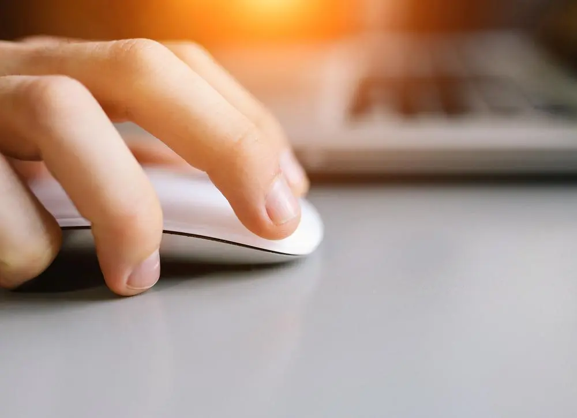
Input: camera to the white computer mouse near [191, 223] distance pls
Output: roughly 20.2 centimeters
